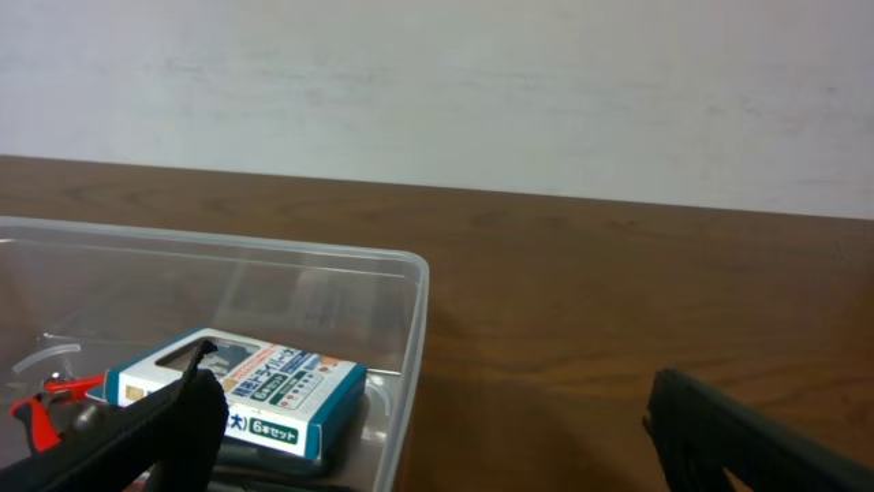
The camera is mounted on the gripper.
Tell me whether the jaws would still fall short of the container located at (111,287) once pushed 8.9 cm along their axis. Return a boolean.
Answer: true
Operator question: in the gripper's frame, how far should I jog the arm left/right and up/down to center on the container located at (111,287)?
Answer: 21.9 cm left; 7.9 cm down
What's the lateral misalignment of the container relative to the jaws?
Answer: 21.9 cm left
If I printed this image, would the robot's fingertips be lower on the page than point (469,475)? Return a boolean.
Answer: false
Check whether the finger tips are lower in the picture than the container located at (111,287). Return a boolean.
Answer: true
